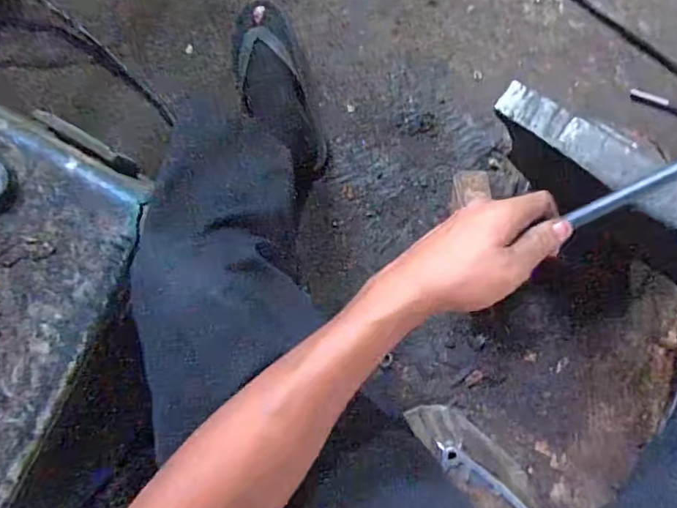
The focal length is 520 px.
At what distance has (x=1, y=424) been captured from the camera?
486 millimetres

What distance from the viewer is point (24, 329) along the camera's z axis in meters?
0.491

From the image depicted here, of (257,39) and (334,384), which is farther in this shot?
(257,39)

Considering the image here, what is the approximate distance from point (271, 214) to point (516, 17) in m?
0.504

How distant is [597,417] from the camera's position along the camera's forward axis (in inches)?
32.50

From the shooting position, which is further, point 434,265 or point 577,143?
point 577,143

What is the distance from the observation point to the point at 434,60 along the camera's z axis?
2.773ft

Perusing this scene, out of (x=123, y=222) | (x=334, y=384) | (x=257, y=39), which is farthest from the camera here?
(x=257, y=39)

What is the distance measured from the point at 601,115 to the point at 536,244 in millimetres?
594

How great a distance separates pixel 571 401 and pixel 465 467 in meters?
0.275

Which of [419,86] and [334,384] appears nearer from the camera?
[334,384]

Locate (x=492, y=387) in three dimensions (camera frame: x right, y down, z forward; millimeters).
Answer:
(252, 217, 837)

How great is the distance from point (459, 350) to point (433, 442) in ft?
0.622

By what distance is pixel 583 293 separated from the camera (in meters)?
0.842

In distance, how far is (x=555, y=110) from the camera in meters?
0.500

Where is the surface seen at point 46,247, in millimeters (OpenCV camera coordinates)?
(-266, -6, 486)

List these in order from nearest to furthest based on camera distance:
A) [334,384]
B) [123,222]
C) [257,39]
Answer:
[334,384], [123,222], [257,39]

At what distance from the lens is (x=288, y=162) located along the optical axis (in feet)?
2.695

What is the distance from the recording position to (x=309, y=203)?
826 millimetres

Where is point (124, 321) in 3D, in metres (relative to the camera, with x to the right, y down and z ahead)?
(-0.210, 0.067, 0.519)

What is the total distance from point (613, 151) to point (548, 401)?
486 mm

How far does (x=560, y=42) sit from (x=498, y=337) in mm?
484

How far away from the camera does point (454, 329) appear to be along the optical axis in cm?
84.2
